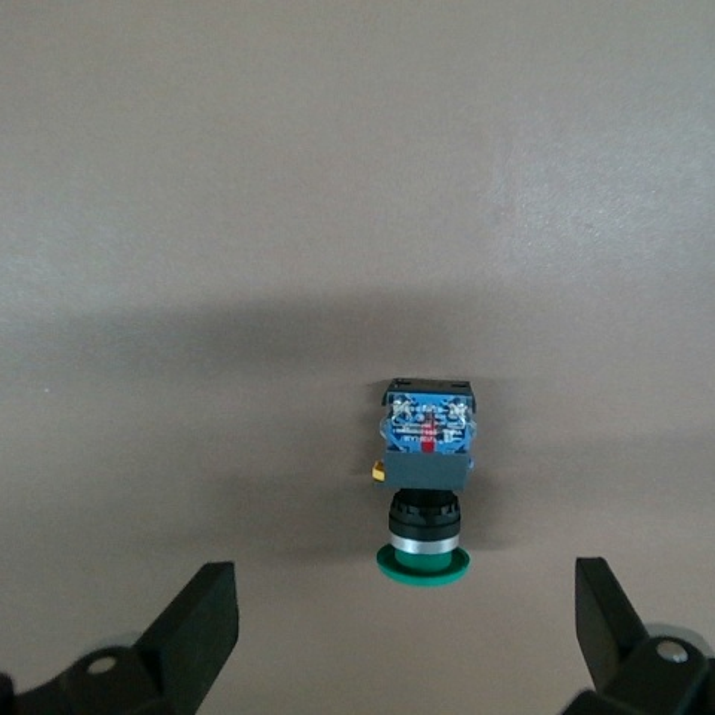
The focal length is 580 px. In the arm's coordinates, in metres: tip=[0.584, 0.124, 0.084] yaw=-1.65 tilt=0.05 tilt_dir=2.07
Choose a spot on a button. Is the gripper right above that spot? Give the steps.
Button: at (426, 455)
Where the gripper would land: (420, 495)
Offset right in the image: about 0.003 m
Offset up in the image: about 0.017 m
Image right, in the arm's axes = (cos(yaw), sin(yaw)) = (cos(-1.65), sin(-1.65)) = (-0.079, -0.997)
Image up, in the arm's axes = (-sin(yaw), cos(yaw)) = (0.997, -0.079)
Move = offset right * image right + offset up * image up = 0.003 * (-0.079, -0.997) + 0.017 * (0.997, -0.079) = (0.017, -0.004) m
New position = tip + move = (0.584, 0.124) + (0.017, -0.004) = (0.601, 0.120) m
Length of the move = sqrt(0.017^2 + (-0.004)^2) = 0.017 m
Lined up (within 0.02 m)? 0.017 < 0.02, so yes
